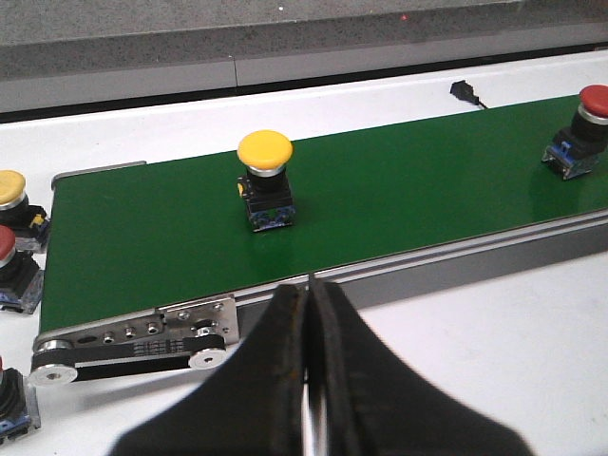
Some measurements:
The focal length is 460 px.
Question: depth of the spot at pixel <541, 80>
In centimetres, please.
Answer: 64.1 centimeters.

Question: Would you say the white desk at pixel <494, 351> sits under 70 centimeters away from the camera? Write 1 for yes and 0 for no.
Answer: 1

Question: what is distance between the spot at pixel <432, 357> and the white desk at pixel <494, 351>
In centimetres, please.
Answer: 5.1 centimeters.

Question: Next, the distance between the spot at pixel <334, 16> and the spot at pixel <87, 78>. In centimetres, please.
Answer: 29.7 centimeters.

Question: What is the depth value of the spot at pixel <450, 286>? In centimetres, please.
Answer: 41.2 centimeters.

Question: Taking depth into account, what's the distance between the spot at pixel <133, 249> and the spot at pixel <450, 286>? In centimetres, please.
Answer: 26.7 centimeters.

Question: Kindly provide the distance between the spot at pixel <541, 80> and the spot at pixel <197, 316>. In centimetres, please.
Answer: 56.4 centimeters.

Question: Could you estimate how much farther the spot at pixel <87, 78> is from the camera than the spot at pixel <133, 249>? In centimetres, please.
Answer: 19.4 centimeters.

